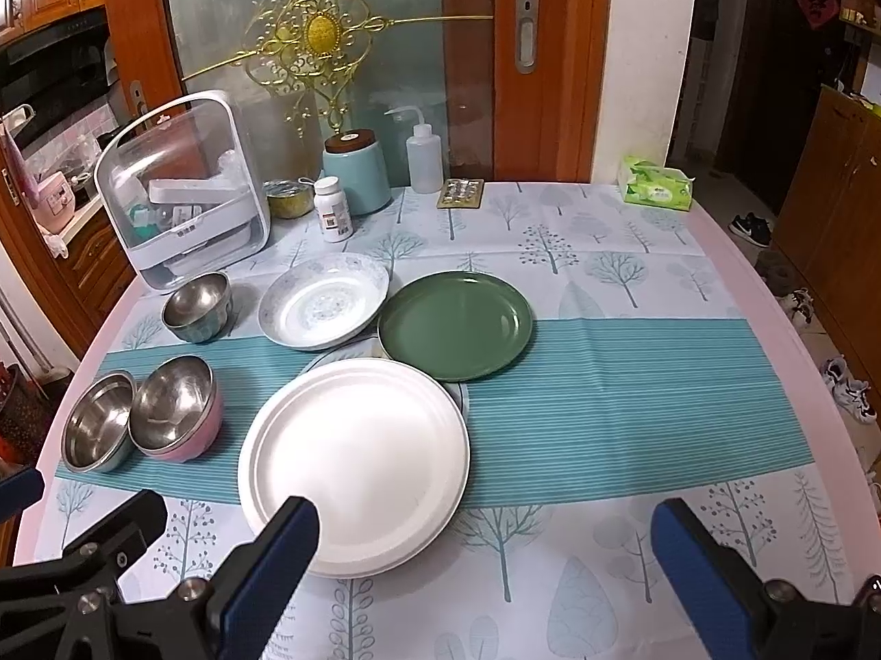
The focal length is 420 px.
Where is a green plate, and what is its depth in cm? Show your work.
Pixel: (453, 325)
Edge pixels: (381, 342), (530, 309)
Span in pixels = sqrt((530 - 381)^2 + (342 - 309)^2) = 153 px
True span: about 17.7 cm
Distance = focal length * true span / span in pixels = 420 * 17.7 / 153 = 48.6 cm
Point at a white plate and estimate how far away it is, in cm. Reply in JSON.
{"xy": [362, 436], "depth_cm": 40.3}
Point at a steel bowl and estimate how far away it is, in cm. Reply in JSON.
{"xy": [202, 300], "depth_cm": 49.0}
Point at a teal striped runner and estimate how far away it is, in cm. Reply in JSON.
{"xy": [605, 408], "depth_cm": 42.2}
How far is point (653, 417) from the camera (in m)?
0.414
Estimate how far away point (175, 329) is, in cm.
43.4
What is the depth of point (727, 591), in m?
0.069
